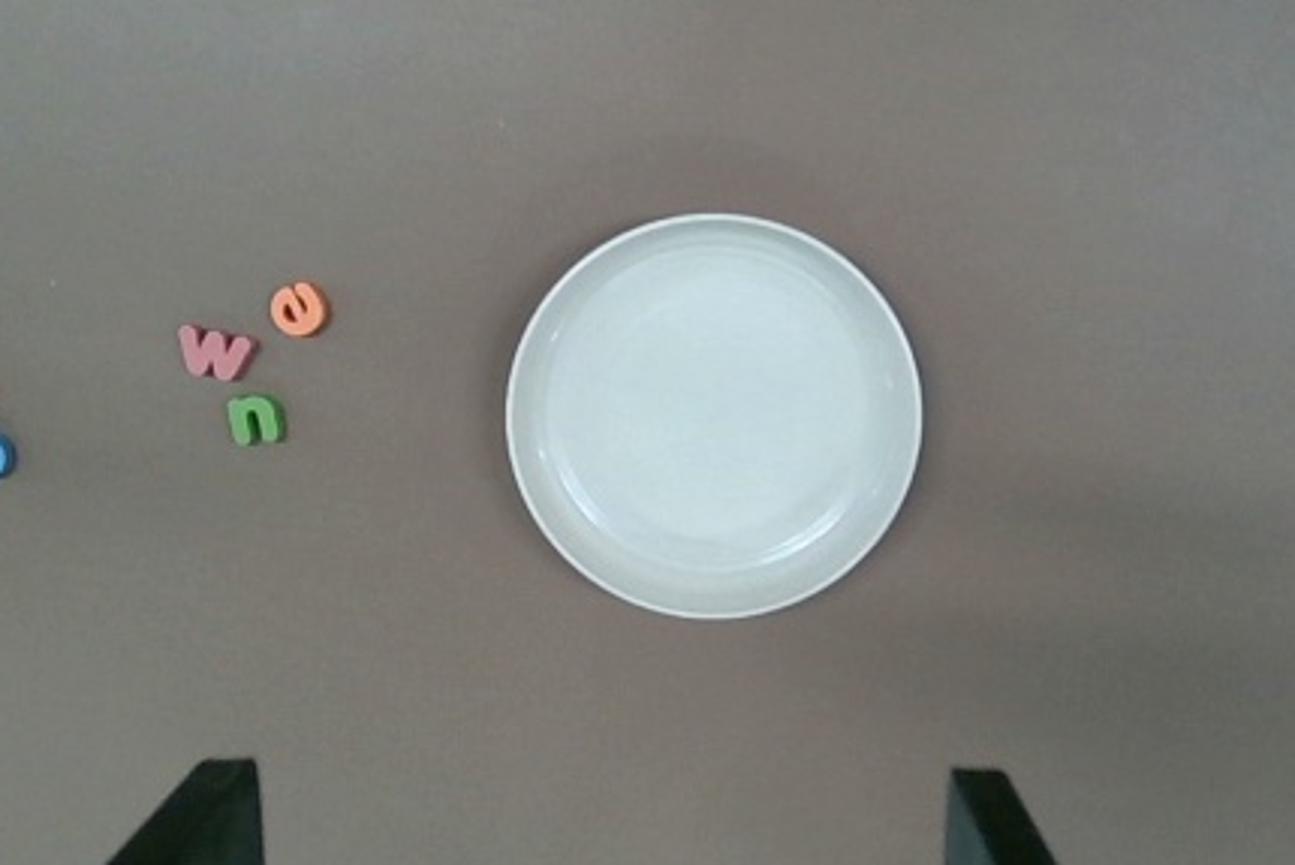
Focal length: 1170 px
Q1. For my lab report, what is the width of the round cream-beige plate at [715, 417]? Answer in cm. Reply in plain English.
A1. Side to side, the width of the round cream-beige plate at [715, 417] is about 20.0 cm.

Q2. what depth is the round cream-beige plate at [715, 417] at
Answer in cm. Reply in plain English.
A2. In this image, the depth of the round cream-beige plate at [715, 417] is roughly 57.5 cm.

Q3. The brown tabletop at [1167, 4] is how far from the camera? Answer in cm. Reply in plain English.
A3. In camera coordinates, the brown tabletop at [1167, 4] has a depth of 54.1 cm.

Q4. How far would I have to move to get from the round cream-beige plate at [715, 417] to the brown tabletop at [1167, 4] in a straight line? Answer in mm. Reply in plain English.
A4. From the round cream-beige plate at [715, 417] to the brown tabletop at [1167, 4] it is 288 mm.

